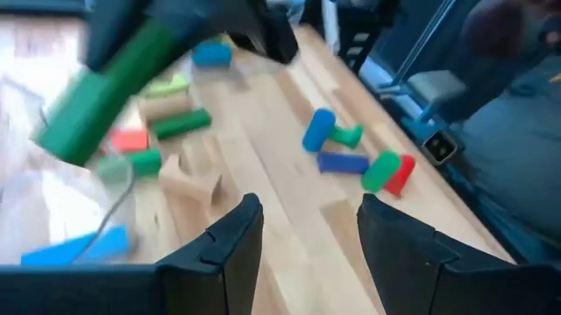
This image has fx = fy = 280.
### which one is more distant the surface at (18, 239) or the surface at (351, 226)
surface at (351, 226)

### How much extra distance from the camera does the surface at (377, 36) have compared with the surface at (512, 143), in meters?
0.135

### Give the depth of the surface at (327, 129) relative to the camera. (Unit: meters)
0.376

